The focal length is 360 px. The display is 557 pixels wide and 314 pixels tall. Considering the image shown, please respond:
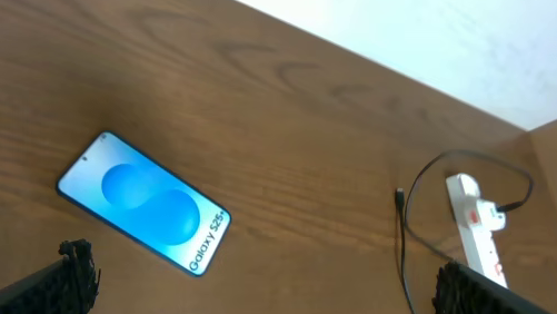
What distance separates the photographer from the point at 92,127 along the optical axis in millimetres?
341

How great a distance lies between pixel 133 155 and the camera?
34.9 cm

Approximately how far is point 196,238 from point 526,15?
0.63 m

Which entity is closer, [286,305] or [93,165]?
[93,165]

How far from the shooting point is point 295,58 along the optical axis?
1.810ft

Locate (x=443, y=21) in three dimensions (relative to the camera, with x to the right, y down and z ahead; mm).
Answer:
(270, -222, 598)

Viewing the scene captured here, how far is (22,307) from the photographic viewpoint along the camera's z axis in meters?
0.07

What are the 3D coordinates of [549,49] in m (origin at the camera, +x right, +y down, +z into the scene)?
(0.510, -0.202, 0.690)

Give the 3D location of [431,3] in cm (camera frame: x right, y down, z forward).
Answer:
(23.6, -23.6, 56.0)

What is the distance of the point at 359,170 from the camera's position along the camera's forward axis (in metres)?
0.54

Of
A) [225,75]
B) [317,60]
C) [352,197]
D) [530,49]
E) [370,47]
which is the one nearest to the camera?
[225,75]

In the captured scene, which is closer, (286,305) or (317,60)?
(286,305)

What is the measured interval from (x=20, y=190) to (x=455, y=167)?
0.69 metres

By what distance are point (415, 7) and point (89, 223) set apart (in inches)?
21.25

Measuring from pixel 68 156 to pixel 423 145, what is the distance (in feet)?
1.87

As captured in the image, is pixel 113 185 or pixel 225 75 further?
pixel 225 75

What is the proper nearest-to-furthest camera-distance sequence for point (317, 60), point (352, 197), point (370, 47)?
point (352, 197)
point (317, 60)
point (370, 47)

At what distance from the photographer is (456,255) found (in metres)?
0.59

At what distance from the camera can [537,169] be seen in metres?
0.93

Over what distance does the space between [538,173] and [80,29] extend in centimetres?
103.7

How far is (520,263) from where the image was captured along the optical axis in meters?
0.70

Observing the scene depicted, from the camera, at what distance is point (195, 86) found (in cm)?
42.7

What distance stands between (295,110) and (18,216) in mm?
344
